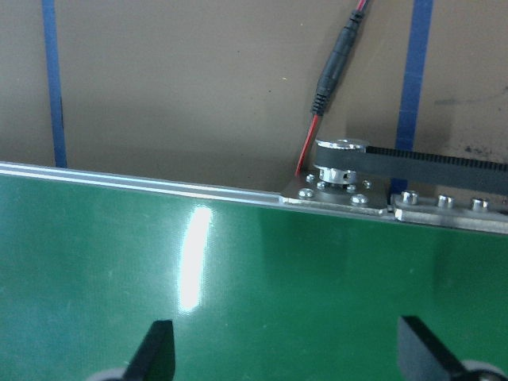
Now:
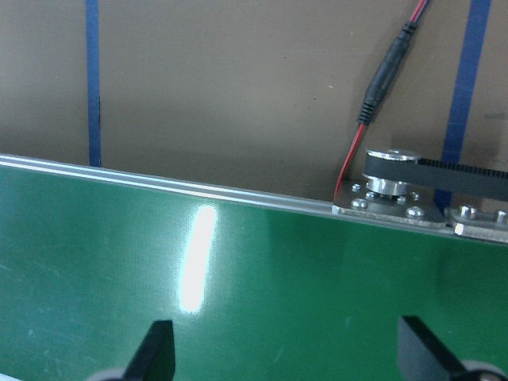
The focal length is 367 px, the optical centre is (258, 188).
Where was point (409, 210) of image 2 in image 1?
[353, 198]
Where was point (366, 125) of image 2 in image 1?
[320, 115]
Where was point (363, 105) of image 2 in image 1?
[316, 95]
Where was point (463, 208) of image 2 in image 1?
[405, 194]
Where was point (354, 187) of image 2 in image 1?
[308, 178]
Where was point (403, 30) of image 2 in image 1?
[350, 19]
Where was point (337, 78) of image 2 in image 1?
[290, 69]
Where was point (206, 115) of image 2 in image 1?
[166, 111]
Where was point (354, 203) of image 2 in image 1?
[301, 193]
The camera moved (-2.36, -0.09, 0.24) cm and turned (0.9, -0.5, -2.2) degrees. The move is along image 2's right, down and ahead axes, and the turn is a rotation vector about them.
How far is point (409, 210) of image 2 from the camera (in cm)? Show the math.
Match in image 1: (353, 198)
Lens distortion: small
With the camera's turn undone = (353, 198) rotated by (-0.9, 0.5, 2.2) degrees = (356, 208)
Disparity in x = 356 − 409 = -53 px
Pixels from centre = 356 − 258 = 98 px
Depth = (focal length × move right − pixels from centre × move ahead) / disparity = (367 × (-2.36) − 98 × 0.24) / (-53) = (-866.12 − 23.52) / (-53) = -889.64 / (-53) = 16.8 cm
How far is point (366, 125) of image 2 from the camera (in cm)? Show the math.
Match in image 1: (320, 115)
Lens distortion: small
With the camera's turn undone = (320, 115) rotated by (-0.9, 0.5, 2.2) degrees = (326, 123)
Disparity in x = 326 − 366 = -40 px
Pixels from centre = 326 − 258 = 68 px
Depth = (focal length × move right − pixels from centre × move ahead) / disparity = (367 × (-2.36) − 68 × 0.24) / (-40) = (-866.12 − 16.32) / (-40) = -882.44 / (-40) = 22.1 cm
